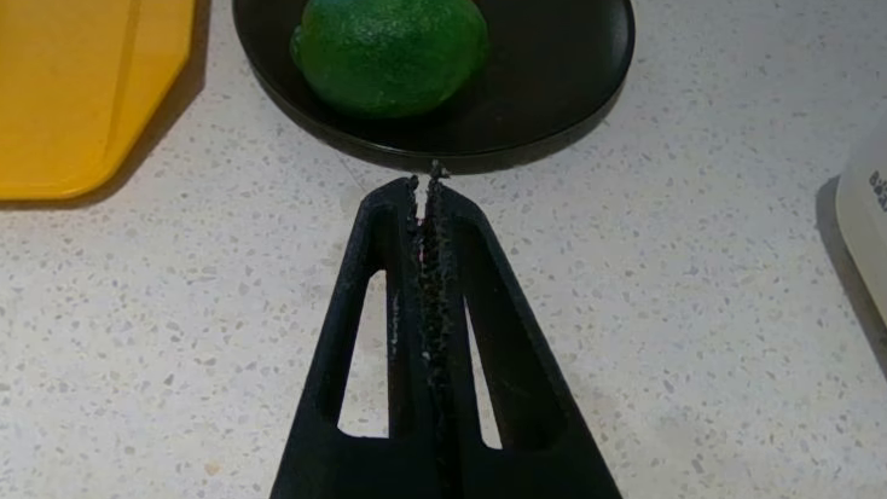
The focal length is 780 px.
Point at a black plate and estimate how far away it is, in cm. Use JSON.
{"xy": [557, 11], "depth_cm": 40.3}
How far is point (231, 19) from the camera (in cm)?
40.3
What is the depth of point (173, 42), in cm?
35.2
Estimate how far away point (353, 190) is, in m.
0.35
